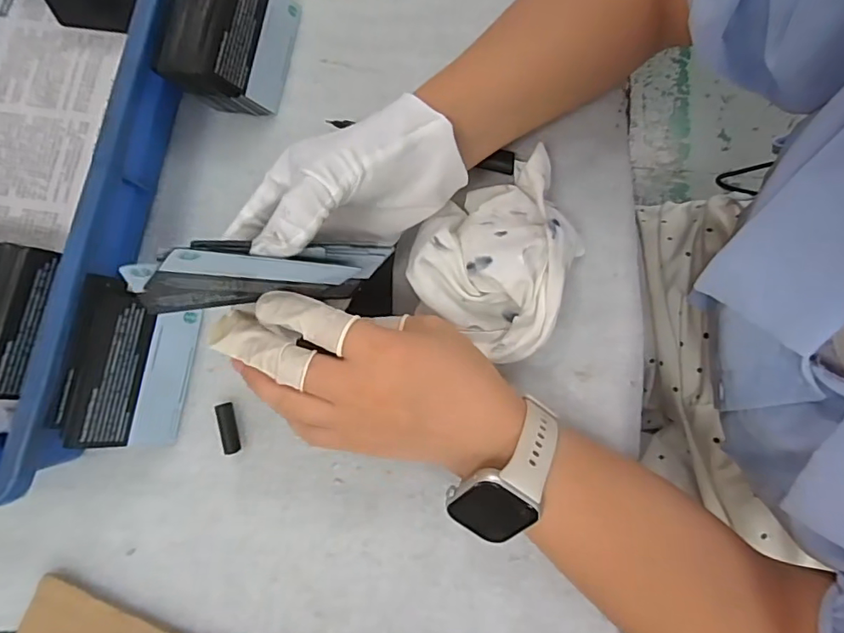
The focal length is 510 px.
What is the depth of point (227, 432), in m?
0.312
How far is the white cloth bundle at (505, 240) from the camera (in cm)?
31.4
